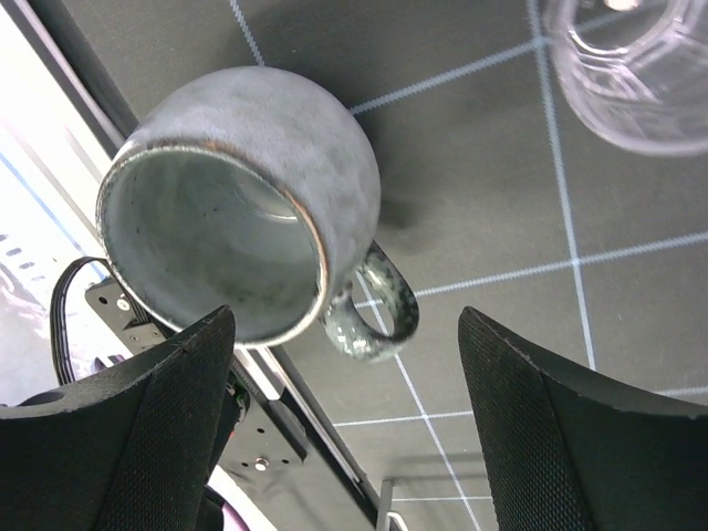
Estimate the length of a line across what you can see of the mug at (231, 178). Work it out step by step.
Real span ≈ 9.4 cm
Endpoints: (202, 77), (279, 343)
Apparent span = √((279 - 202)² + (343 - 77)²) = 277 px
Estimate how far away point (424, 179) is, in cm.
20.5
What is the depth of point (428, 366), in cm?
27.2
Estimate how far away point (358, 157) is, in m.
0.153
